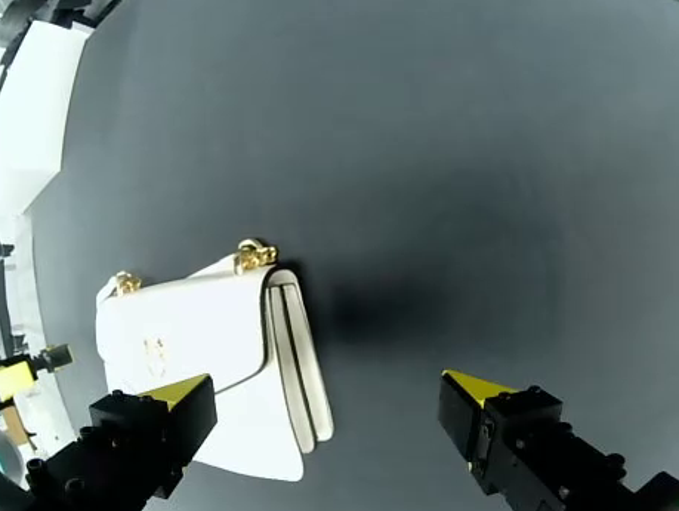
Please compare point (287, 311) and point (508, 231) and say which is nearer to the camera.
Point (508, 231).
Please identify which of point (552, 307) and point (237, 256) is nearest the camera.
Point (552, 307).
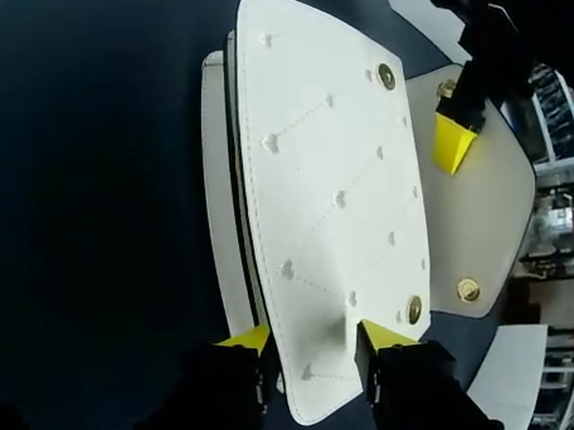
Please compare point (179, 186) and point (266, 328) and say which is nearer to the camera.
Point (266, 328).
Please identify which of point (171, 369) and point (428, 9) is nearest the camera.
Point (171, 369).
